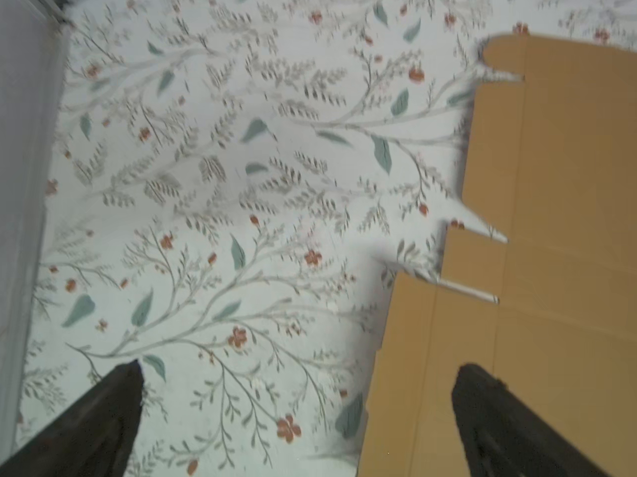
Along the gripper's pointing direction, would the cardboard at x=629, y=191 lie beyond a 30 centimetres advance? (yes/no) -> no
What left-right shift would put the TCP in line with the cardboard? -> right: 27.4 centimetres
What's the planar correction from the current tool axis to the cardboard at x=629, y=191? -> right: 27.4 centimetres and down: 3.8 centimetres
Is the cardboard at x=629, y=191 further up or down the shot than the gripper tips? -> up
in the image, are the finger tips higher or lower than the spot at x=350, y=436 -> higher
